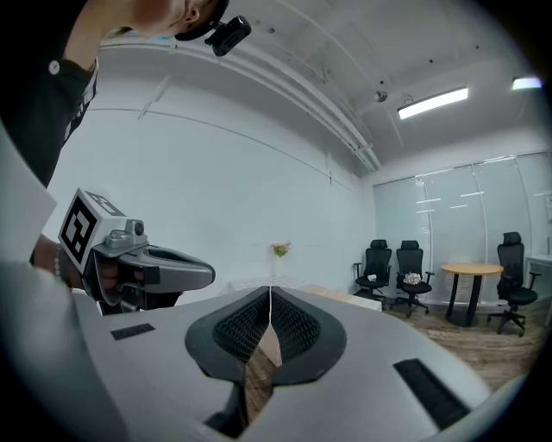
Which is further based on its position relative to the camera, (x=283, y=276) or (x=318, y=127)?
(x=318, y=127)

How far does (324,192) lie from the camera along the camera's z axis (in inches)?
71.98

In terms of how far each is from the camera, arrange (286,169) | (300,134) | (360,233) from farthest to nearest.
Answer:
(360,233) > (300,134) > (286,169)

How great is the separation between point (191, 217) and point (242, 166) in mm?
646

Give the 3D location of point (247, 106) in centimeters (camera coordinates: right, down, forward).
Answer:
(-33.4, -132.7, 121.9)

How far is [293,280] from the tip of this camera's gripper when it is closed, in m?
1.143

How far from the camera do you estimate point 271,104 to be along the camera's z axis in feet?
4.673

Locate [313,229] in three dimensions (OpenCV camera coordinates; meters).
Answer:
(0.479, 0.110, 1.620)

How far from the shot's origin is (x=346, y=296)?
739 millimetres

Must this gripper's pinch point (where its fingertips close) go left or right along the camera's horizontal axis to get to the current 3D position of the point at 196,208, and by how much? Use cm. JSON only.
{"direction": "left", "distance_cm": 61.5}

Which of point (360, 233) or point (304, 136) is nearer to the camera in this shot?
point (304, 136)

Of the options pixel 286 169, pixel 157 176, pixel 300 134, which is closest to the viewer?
pixel 157 176

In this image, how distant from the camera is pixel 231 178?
1093 millimetres

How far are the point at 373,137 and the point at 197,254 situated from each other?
11.733 ft

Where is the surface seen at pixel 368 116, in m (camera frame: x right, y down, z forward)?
(1.810, -2.037, 1.816)

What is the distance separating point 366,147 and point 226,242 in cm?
250.5

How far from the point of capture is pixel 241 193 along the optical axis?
1.134m

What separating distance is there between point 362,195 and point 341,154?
3.529 feet

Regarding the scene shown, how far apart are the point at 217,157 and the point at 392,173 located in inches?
126.39

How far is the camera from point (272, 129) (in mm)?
1397

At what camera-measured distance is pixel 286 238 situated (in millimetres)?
1371

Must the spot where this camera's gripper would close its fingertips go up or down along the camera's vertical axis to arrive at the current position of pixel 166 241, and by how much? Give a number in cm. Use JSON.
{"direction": "down", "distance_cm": 10.0}

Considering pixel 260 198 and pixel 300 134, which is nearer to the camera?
pixel 260 198

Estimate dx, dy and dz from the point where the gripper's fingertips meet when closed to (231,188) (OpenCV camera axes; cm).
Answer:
(-37.9, -33.1, 98.3)

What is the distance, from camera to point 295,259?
1.417m

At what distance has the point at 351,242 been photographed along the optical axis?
221.1 centimetres

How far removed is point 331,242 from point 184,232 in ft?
5.937
